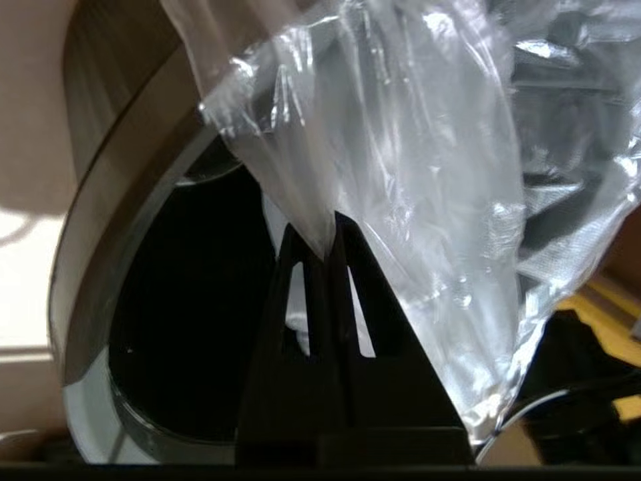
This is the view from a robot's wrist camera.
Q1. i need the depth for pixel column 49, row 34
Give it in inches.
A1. 11.5

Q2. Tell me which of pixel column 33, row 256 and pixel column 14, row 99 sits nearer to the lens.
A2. pixel column 14, row 99

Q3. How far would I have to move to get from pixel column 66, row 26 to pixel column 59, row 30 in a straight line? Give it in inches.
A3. 0.2

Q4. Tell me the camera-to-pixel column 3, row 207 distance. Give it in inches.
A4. 13.2

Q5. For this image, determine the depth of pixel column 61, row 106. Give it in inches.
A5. 12.6

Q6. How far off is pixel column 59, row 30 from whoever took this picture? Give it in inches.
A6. 11.6

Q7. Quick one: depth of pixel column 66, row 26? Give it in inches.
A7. 11.6

